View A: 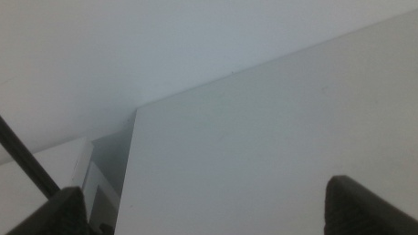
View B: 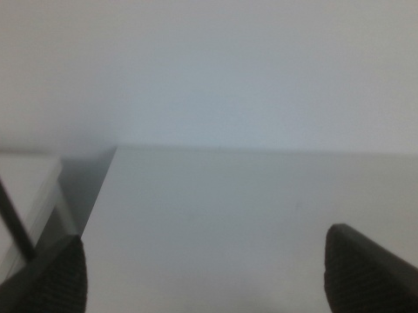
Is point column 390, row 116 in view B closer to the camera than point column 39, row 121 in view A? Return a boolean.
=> True
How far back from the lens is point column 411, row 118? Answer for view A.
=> 46.3cm.
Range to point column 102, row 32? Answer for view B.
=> 55.5cm.
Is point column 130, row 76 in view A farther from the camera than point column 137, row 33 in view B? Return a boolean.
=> True
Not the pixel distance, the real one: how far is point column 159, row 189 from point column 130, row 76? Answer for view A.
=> 22.7cm.
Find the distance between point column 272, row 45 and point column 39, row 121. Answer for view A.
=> 42.0cm.
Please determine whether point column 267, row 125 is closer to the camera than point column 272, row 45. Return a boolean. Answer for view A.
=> True
